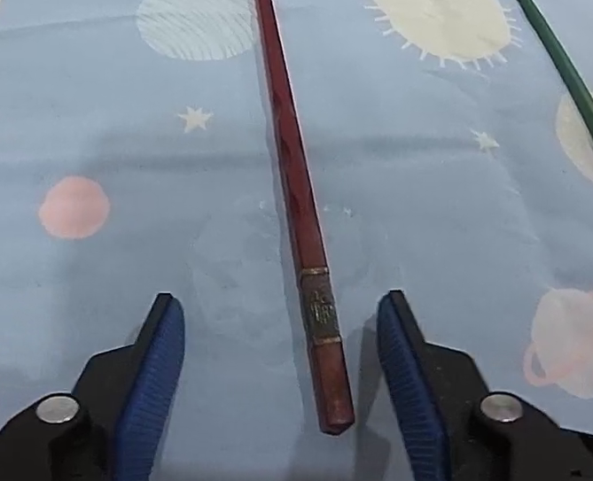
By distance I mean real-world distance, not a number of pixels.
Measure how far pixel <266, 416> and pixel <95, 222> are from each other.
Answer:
Between pixel <266, 416> and pixel <95, 222>, the distance is 0.066m.
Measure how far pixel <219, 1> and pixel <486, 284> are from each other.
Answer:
Between pixel <219, 1> and pixel <486, 284>, the distance is 0.135m.
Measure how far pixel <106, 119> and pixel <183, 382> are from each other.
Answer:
Between pixel <106, 119> and pixel <183, 382>, the distance is 0.082m.
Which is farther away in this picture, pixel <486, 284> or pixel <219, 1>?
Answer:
From the camera's viewpoint, the farther of pixel <486, 284> and pixel <219, 1> is pixel <219, 1>.
